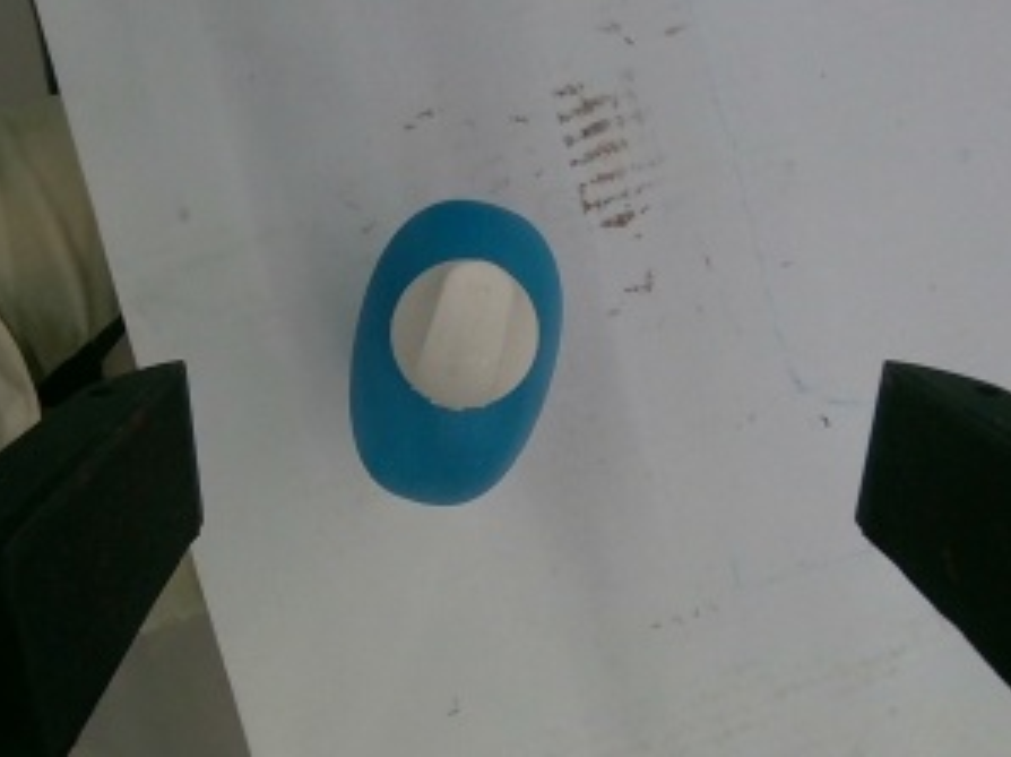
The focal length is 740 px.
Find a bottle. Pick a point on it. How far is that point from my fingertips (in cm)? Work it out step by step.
Where the fingertips would meet: pixel (518, 391), depth ~ 11.2 cm
Bottle: pixel (456, 429), depth ~ 18.2 cm
Ahead = object depth - fingertip depth = 18.2 - 11.2 = 7.0 cm
Right of the fingertips ~ -1.0 cm
Down from the fingertips ~ 1.3 cm
Total distance = sqrt(ahead**2 + right**2 + down**2) = sqrt(7.0**2 + (-1.0)**2 + 1.3**2) = 7.2 cm
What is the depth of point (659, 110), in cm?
35.5
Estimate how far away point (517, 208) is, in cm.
35.2
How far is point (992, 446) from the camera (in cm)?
7.7
